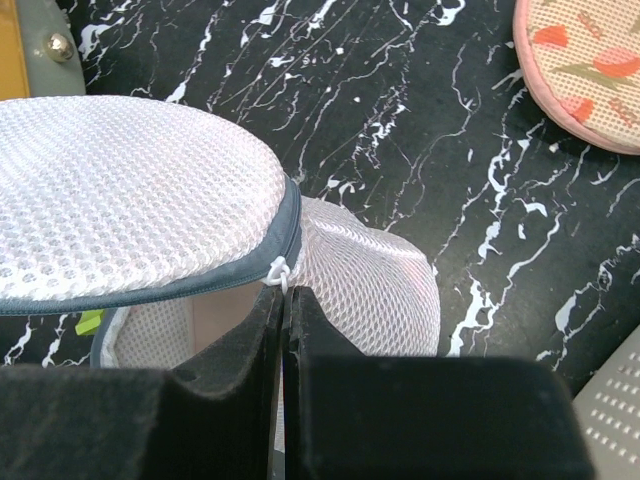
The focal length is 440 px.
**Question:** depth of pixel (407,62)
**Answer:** Around 14 inches.

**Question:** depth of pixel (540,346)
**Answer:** Around 12 inches.

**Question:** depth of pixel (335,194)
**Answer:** Around 14 inches.

